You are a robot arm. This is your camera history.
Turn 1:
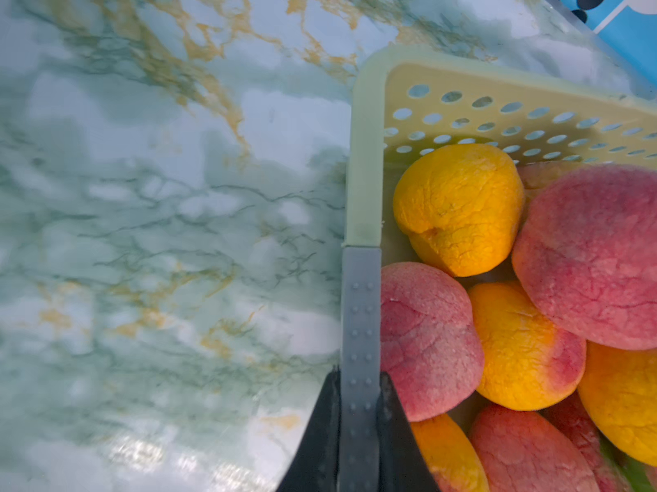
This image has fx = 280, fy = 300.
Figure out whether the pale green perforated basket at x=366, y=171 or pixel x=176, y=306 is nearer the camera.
pale green perforated basket at x=366, y=171
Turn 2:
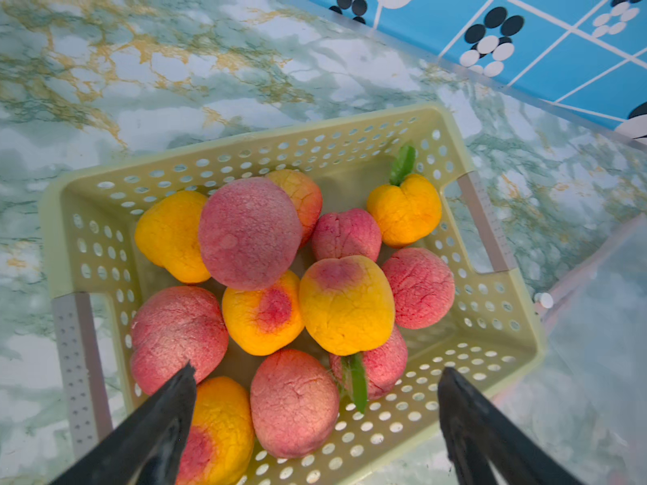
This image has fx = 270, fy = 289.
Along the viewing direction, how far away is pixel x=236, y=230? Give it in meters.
0.160
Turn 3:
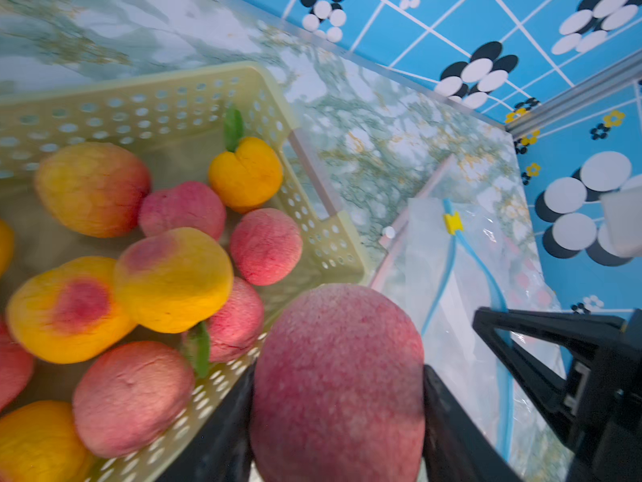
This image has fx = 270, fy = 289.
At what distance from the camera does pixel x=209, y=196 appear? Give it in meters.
0.230
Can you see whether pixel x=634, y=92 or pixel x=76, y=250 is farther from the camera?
pixel x=634, y=92
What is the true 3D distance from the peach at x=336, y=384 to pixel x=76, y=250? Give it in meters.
0.250
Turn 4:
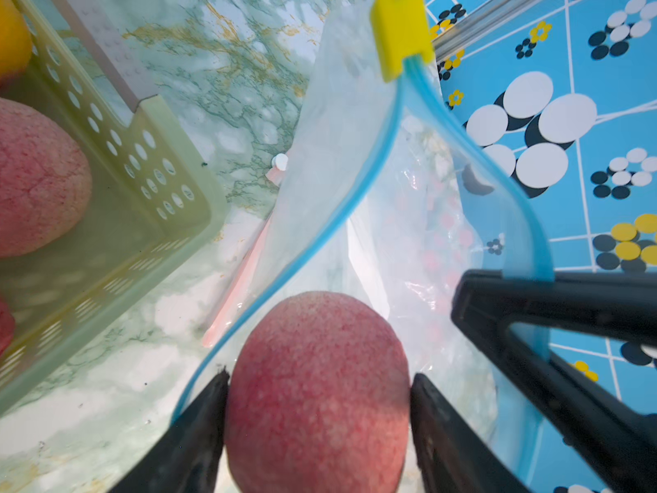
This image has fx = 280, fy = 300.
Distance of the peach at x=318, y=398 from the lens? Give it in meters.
0.073
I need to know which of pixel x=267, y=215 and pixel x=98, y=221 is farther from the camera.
pixel x=267, y=215
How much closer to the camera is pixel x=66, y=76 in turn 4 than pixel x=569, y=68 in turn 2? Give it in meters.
0.260
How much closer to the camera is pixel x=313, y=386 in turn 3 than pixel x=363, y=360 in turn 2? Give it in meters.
0.133
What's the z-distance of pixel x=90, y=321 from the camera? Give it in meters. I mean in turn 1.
0.145
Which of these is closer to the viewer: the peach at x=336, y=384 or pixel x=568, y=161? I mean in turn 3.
peach at x=336, y=384
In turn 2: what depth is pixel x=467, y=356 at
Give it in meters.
0.239
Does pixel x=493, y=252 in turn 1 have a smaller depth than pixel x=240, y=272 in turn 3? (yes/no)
yes
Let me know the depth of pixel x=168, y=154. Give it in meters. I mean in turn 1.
0.153
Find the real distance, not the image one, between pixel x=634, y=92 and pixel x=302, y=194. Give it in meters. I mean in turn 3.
0.742
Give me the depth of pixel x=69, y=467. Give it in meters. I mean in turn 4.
0.153
